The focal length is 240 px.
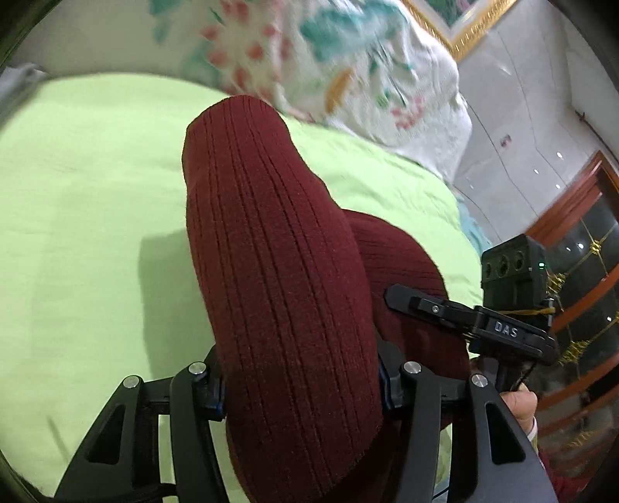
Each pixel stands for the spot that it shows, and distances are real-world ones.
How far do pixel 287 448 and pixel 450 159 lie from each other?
1.006 meters

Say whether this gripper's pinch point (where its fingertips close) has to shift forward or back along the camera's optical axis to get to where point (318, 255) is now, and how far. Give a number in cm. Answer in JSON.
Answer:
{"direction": "back", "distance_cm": 4.2}

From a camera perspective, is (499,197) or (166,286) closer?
(166,286)

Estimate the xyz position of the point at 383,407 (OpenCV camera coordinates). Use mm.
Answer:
(27, 52, 69)

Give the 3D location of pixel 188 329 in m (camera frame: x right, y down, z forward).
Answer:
(-0.097, 0.058, 0.176)

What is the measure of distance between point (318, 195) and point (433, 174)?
2.761ft

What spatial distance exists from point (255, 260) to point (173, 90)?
0.404 meters

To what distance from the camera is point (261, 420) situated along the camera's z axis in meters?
0.064

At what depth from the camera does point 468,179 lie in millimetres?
1250

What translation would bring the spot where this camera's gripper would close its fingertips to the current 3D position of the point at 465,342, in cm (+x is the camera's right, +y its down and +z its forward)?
(12.7, 3.1, 1.9)

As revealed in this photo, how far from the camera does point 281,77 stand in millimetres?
366

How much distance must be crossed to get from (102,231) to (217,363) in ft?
0.634

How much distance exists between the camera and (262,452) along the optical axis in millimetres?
60

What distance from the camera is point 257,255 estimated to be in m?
0.083

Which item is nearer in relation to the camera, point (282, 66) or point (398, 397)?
point (398, 397)

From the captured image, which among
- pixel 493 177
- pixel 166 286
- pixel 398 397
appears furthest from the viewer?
pixel 493 177

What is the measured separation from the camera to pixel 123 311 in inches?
5.87

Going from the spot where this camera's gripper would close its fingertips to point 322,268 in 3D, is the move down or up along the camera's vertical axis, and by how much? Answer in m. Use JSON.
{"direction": "up", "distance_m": 0.032}

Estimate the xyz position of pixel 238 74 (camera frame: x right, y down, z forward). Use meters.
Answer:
(-0.124, -0.344, 0.334)

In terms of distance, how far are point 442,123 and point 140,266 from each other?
88.3 centimetres

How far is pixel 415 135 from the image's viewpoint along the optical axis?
61.2 cm

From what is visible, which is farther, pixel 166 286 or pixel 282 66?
pixel 282 66

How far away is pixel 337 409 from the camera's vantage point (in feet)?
0.217

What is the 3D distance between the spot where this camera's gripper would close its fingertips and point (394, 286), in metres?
0.073

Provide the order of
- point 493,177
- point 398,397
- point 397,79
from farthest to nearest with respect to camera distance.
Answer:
point 493,177, point 397,79, point 398,397

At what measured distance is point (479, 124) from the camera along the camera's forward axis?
0.864 meters

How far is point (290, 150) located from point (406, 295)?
0.403ft
